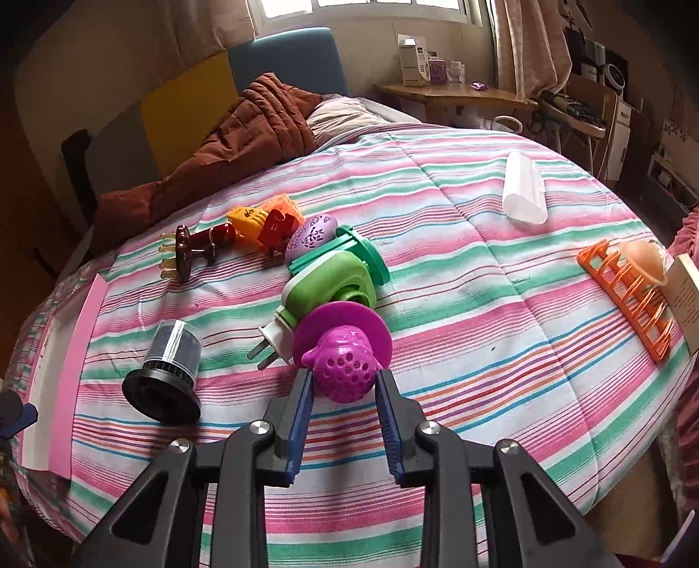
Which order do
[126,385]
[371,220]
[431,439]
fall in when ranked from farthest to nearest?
[371,220]
[126,385]
[431,439]

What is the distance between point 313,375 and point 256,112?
54.1 cm

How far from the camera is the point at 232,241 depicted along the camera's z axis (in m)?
0.290

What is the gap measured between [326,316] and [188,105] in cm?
101.7

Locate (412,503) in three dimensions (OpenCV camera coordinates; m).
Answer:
(0.036, 0.103, 0.108)

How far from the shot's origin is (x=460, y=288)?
19.2 centimetres

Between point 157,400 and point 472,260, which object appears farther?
point 472,260

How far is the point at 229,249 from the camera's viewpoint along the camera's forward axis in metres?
0.289

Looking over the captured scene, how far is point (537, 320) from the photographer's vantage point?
0.525ft

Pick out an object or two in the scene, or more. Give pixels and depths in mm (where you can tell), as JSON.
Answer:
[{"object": "brown quilt", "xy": [245, 140], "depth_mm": 403}, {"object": "green-and-white plug", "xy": [323, 284], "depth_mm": 152}, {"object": "translucent white container", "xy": [524, 188], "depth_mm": 226}, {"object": "brown pronged massager", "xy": [188, 254], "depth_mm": 237}, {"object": "orange rack", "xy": [629, 297]}, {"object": "wooden side table", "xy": [455, 94], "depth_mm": 617}]

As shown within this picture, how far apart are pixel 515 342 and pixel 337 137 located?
468 millimetres

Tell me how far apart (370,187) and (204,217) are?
0.247 meters

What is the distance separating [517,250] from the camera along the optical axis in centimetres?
20.7

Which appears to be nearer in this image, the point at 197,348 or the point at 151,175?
the point at 197,348

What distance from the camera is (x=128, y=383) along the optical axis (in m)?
0.129

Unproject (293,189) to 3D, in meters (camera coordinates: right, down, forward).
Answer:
(-0.069, -0.161, 0.344)

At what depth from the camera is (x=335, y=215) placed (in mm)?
285

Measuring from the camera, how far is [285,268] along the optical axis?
247 millimetres
